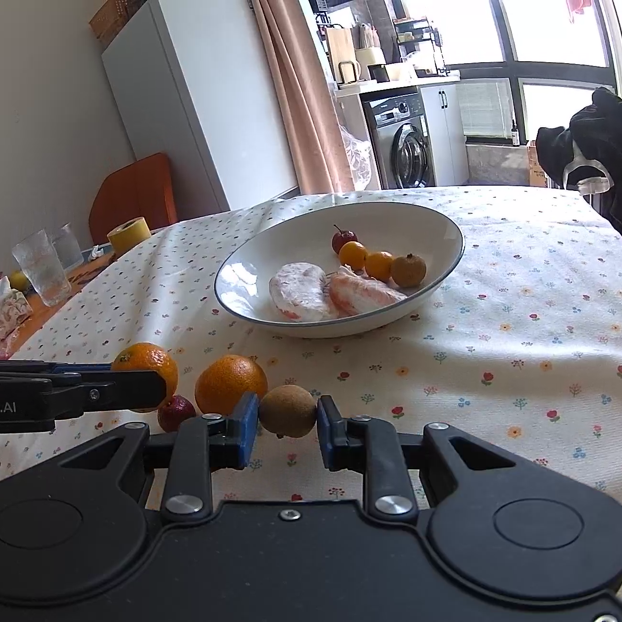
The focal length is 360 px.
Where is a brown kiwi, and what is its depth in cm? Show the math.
Location: (288, 409)
Edges: (288, 384), (288, 436)
Apparent size = 436 − 384 = 52 px
True size ≈ 2.0 cm
Depth = focal length × true size ÷ apparent size = 360 × 2.0 ÷ 52 = 13.8 cm
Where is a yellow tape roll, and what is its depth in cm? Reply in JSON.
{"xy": [129, 235], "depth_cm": 58.1}
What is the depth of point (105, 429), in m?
0.228
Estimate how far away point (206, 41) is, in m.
0.846
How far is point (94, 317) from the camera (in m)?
0.394
